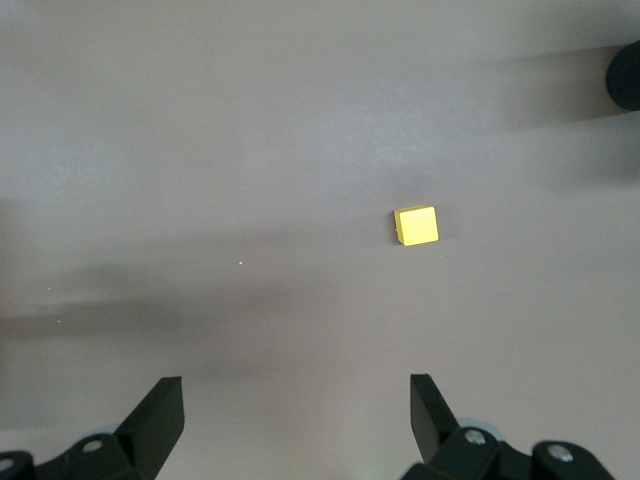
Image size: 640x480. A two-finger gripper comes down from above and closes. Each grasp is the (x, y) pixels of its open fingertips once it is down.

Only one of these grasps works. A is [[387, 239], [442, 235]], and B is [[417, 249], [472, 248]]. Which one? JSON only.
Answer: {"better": "A", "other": "slips"}

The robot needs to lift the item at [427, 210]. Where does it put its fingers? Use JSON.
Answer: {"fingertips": [[386, 227], [440, 217]]}

